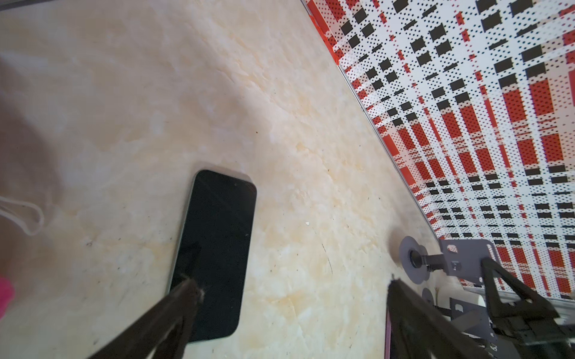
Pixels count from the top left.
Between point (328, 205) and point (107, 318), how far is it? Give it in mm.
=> 282mm
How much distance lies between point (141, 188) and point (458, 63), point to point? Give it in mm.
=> 558mm
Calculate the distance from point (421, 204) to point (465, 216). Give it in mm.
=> 123mm
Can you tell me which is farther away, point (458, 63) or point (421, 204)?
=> point (421, 204)
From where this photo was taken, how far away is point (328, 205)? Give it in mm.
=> 341mm
